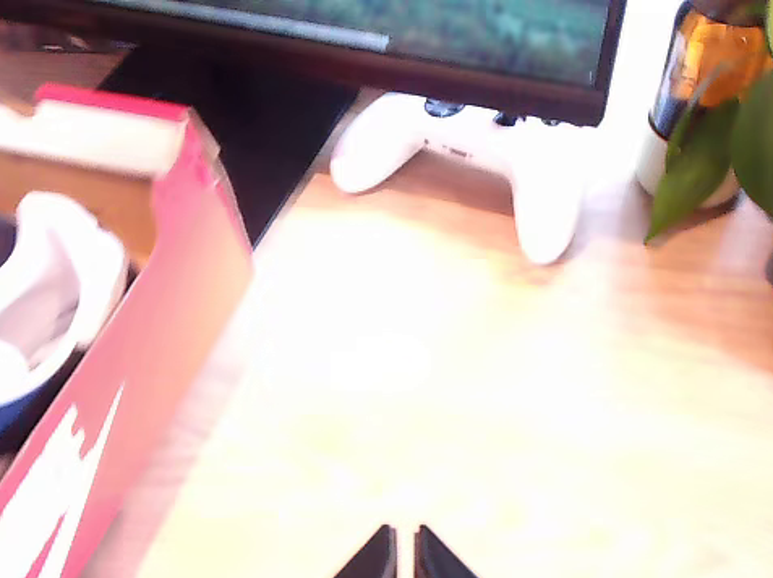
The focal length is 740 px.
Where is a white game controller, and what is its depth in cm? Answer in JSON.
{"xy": [538, 154], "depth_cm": 40.9}
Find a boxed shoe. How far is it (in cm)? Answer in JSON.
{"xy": [107, 170], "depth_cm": 38.8}
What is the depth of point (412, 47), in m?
0.326
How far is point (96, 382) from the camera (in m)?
0.309
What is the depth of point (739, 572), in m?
0.319
